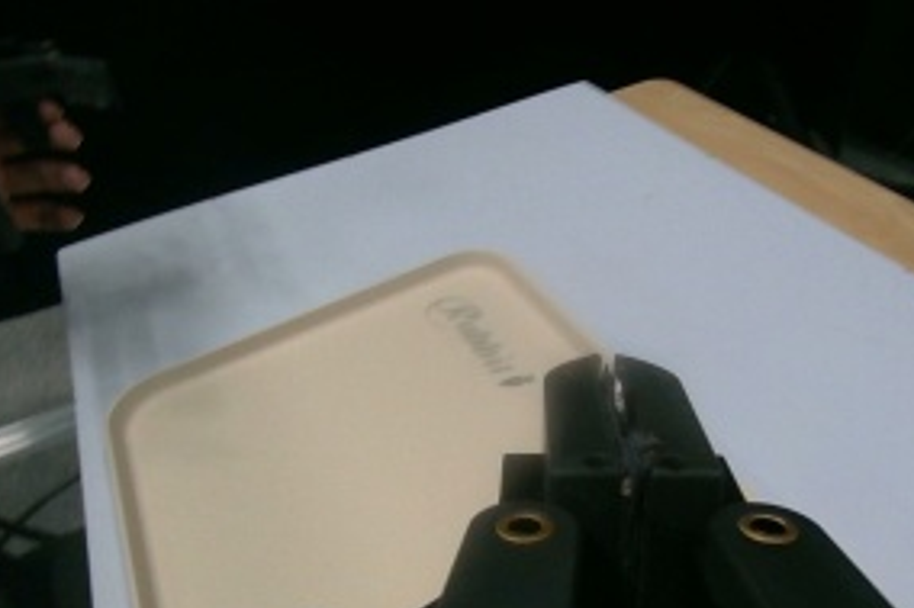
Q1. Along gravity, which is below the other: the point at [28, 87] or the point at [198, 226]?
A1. point at [198, 226]

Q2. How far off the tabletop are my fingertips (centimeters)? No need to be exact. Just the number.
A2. 20

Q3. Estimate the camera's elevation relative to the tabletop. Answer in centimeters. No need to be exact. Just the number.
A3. 29

